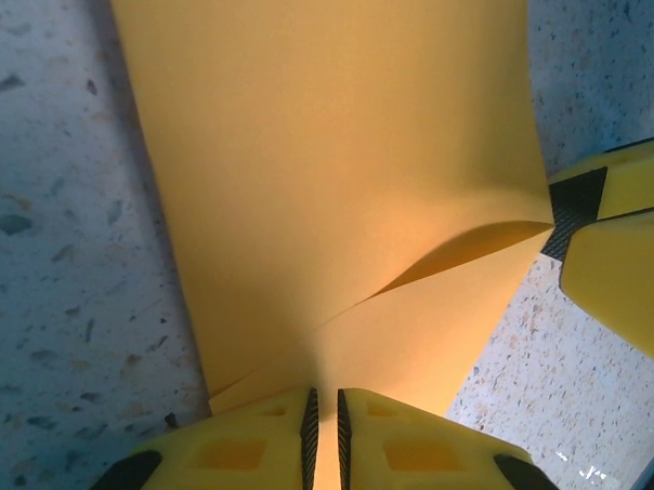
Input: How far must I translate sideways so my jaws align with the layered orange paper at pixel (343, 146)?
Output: Right by 0.3 centimetres.
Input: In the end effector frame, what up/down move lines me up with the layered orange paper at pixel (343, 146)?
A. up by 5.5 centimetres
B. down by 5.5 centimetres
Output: A
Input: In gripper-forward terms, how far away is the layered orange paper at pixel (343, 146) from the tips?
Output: 1.2 centimetres.
